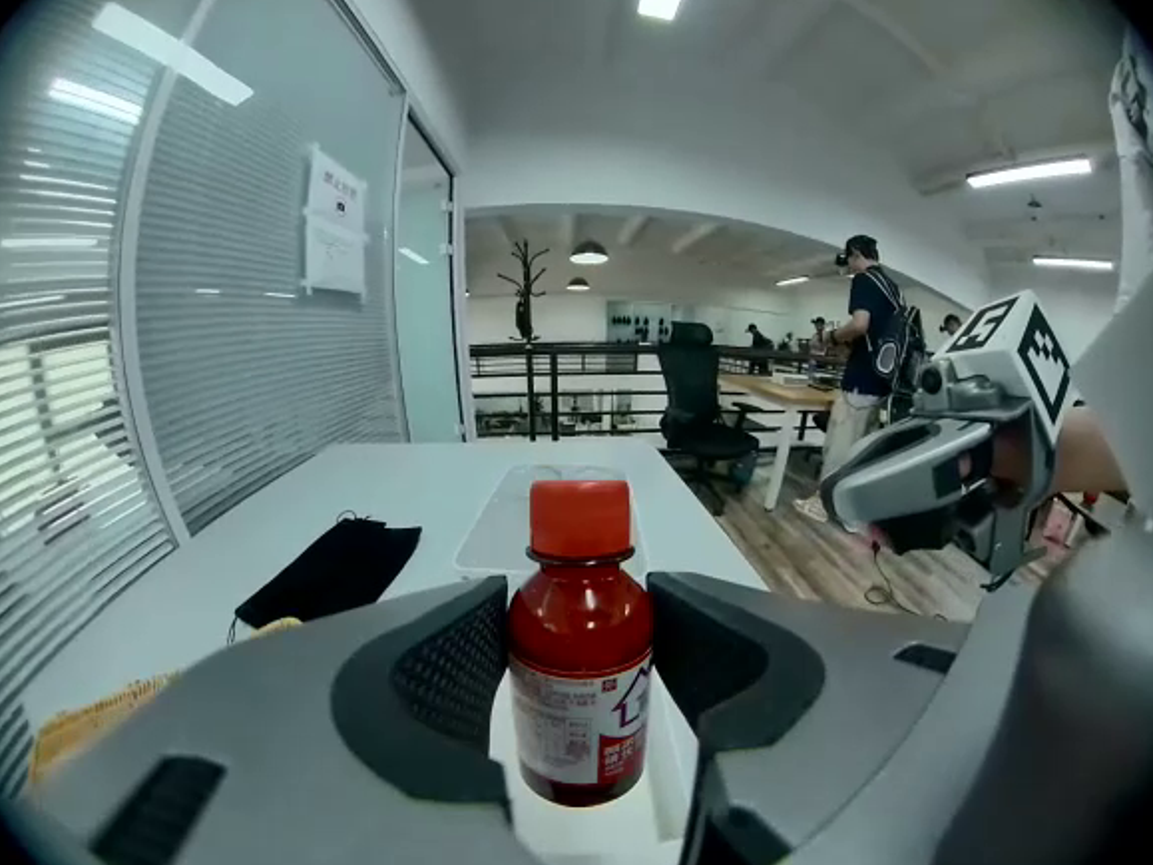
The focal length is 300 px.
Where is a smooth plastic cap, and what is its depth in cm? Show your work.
Pixel: (576, 519)
Endpoints: (530, 520), (628, 520)
Span in pixels = 628 - 530 = 98 px
True span ≈ 2.7 cm
Depth = focal length × true span / span in pixels = 300 × 2.7 / 98 = 8.3 cm
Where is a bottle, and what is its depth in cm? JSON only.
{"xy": [580, 622], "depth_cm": 7.1}
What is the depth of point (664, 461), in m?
0.725
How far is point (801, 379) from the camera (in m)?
1.921
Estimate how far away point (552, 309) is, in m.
4.072
